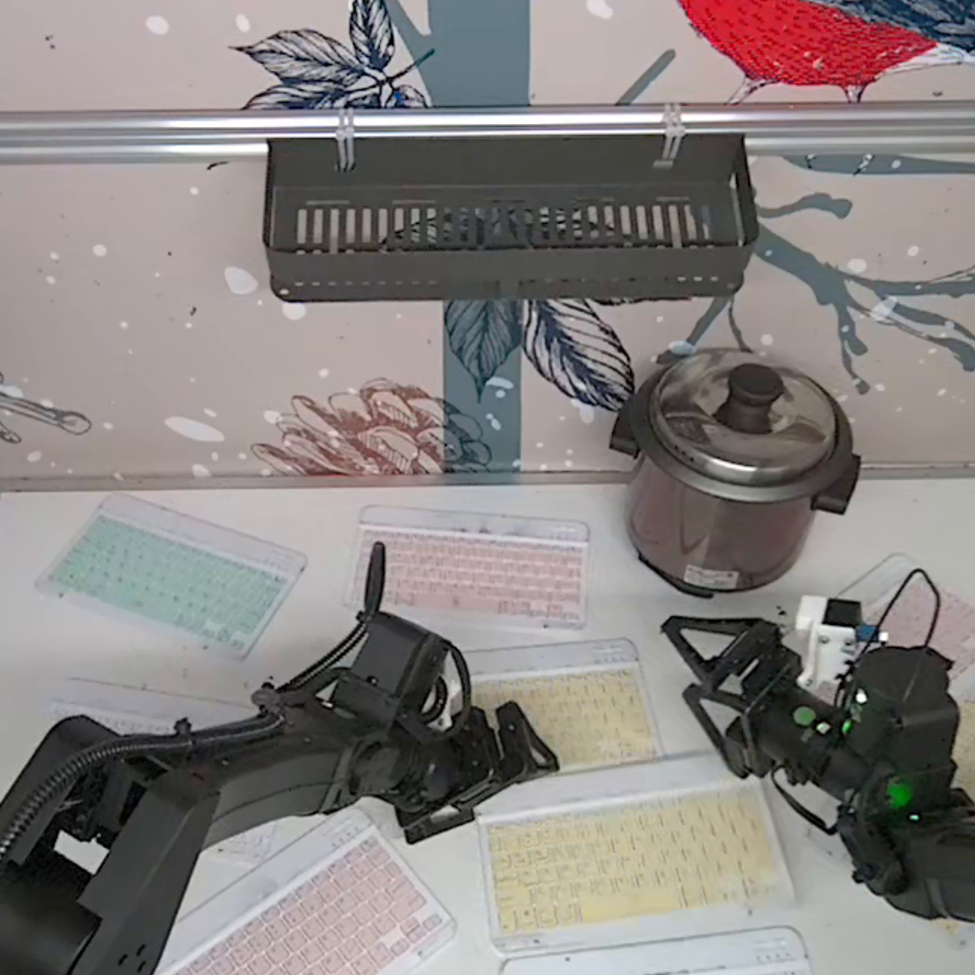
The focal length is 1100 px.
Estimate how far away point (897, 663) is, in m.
0.73
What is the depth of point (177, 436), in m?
1.24
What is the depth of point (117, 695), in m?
1.06
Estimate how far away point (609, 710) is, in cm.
103.2
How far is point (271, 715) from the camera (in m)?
0.70
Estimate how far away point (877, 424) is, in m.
1.21
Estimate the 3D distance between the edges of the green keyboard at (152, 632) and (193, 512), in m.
0.15
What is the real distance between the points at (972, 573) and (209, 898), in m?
0.83
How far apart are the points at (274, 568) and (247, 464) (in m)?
0.17
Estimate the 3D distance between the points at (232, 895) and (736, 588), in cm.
55.6
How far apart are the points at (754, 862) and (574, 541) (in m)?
0.40
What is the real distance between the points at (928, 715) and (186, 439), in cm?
83.8
